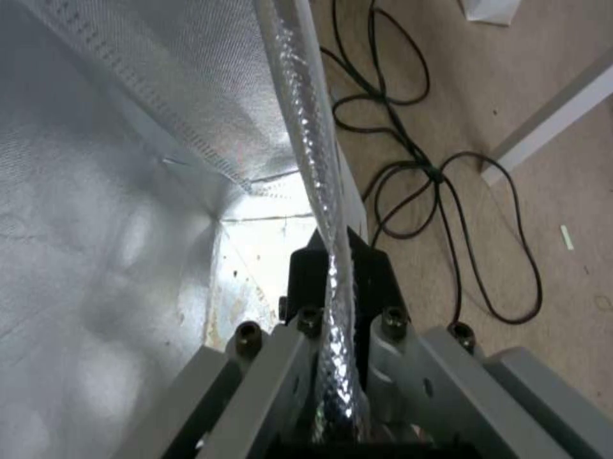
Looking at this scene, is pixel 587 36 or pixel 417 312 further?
pixel 587 36

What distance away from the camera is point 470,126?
69.6 cm

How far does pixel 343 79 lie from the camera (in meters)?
0.603

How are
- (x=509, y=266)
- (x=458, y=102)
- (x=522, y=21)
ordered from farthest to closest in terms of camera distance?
1. (x=522, y=21)
2. (x=458, y=102)
3. (x=509, y=266)

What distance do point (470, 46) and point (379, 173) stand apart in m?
0.491

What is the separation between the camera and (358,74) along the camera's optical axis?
61.6 cm

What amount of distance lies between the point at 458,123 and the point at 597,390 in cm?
45.4

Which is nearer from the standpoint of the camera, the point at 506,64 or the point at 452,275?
the point at 452,275

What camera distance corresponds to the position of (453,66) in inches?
29.57

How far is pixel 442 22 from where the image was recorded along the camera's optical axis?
79.8 centimetres

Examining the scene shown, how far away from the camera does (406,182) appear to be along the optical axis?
56.3 centimetres

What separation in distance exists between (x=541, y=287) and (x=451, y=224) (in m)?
0.212

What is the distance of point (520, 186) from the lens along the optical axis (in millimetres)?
675

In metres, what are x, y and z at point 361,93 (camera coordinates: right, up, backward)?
(0.109, 0.203, -0.605)

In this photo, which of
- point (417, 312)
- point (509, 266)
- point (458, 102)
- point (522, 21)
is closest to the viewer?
point (417, 312)

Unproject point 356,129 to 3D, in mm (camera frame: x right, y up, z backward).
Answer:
(93, 140, -568)

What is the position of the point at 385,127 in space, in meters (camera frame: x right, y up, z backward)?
(0.154, 0.151, -0.598)

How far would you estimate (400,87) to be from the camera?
655 millimetres

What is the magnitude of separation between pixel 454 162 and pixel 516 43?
517mm

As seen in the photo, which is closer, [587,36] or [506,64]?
[506,64]

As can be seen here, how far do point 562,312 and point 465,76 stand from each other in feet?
1.470

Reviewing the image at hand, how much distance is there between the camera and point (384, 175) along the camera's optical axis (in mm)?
553

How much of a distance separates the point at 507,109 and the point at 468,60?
135 mm
